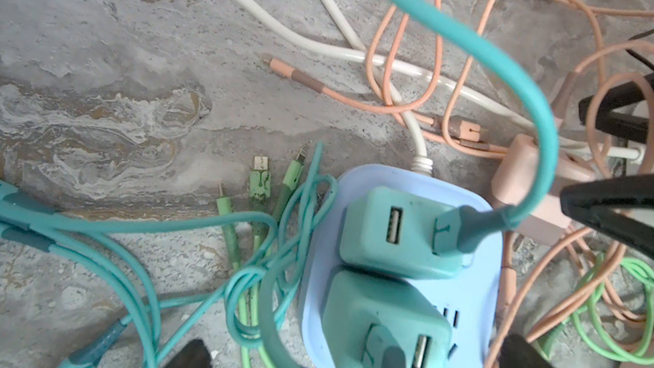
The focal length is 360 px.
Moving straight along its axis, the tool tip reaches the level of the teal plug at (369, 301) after 3 cm.
